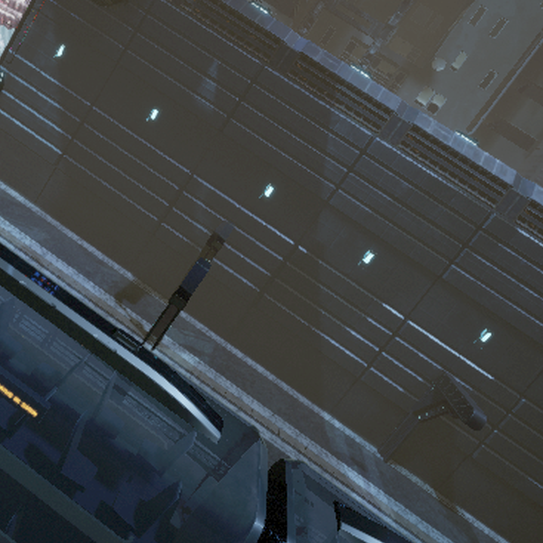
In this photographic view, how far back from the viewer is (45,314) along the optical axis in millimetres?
6340

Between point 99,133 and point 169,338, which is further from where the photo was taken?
point 99,133

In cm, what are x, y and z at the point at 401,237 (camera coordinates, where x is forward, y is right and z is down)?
(2263, 566, -174)

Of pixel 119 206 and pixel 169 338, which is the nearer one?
pixel 169 338

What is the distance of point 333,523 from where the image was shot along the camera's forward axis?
1711cm

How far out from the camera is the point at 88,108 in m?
21.2

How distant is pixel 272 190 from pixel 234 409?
974 cm

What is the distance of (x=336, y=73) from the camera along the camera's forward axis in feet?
70.4

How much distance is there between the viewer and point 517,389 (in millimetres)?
24666

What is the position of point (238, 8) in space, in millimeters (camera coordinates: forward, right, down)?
(20788, -1512, -12385)

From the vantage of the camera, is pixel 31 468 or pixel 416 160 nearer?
pixel 31 468

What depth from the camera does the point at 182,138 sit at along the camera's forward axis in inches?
856

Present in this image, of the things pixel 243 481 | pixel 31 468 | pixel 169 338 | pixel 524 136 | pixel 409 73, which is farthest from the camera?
pixel 524 136

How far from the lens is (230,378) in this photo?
20.8 metres

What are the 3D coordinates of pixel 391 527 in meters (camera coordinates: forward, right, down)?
(19.49, 4.04, 9.00)

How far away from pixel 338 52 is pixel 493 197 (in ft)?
52.9

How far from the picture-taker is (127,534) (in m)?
6.67

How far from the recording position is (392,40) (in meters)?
36.5

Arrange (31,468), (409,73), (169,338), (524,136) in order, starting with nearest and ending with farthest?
(31,468) → (169,338) → (409,73) → (524,136)

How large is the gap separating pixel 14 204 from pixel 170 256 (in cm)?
798

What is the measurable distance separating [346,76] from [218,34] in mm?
6270

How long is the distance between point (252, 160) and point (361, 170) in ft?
16.2

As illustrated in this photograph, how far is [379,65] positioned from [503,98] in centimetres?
873
